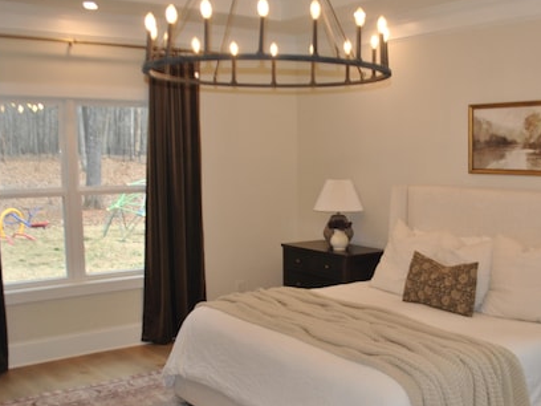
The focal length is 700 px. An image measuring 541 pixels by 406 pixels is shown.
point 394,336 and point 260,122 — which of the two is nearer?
point 394,336

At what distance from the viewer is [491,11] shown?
458cm

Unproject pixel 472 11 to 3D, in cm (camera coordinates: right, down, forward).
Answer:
(137, -130, 469)

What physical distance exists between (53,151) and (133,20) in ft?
3.82

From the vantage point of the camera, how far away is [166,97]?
5574 millimetres

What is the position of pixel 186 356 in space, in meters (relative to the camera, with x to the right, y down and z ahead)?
(-0.48, 0.88, 4.03)

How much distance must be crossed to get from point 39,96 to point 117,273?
58.6 inches

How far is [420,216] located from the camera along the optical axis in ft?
16.4

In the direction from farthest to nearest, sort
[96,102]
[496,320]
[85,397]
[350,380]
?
1. [96,102]
2. [85,397]
3. [496,320]
4. [350,380]

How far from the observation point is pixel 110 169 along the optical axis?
18.5 feet

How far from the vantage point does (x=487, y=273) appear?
13.0ft

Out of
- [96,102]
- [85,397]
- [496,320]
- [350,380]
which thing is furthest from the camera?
[96,102]

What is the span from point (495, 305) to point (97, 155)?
3.27 metres

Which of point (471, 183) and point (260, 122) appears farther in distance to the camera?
point (260, 122)

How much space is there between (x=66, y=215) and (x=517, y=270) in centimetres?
337

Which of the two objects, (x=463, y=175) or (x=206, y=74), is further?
(x=206, y=74)

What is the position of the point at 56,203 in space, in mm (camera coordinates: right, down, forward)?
(-1616, 9, 5429)

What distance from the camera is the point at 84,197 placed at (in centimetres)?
552

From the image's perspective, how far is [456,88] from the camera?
4.89m

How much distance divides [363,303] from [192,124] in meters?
2.31

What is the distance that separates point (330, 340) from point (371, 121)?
2691 mm

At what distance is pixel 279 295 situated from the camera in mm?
4257

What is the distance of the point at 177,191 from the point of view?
5629 millimetres
